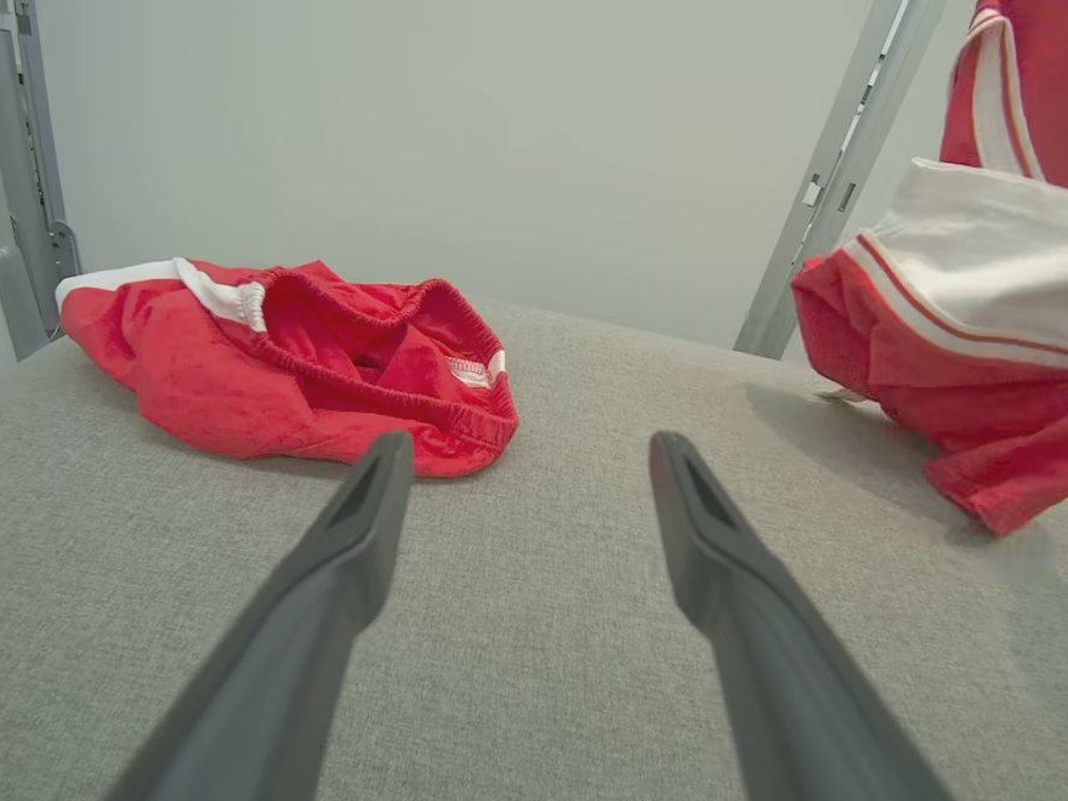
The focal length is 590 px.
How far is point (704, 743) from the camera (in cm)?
21.3
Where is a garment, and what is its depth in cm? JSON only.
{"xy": [277, 362], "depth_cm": 29.0}
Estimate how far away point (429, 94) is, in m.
0.714
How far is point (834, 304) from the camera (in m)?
0.372
